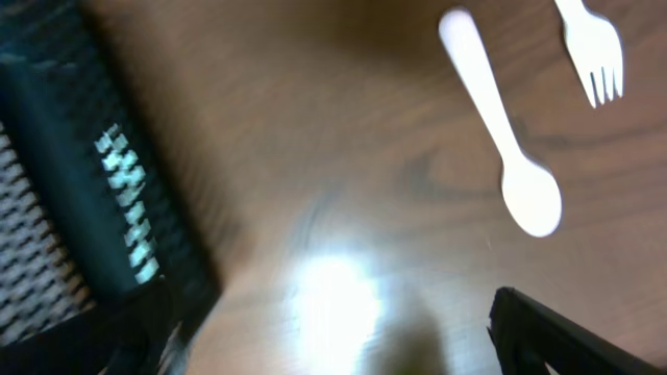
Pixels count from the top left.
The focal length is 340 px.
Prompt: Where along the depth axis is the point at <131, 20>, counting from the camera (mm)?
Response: 257mm

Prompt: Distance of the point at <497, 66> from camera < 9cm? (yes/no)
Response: no

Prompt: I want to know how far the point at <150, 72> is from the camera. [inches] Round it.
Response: 10in

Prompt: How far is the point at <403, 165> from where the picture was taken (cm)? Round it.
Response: 24cm

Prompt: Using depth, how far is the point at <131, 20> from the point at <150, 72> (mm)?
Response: 41mm

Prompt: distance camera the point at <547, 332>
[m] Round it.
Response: 0.07m

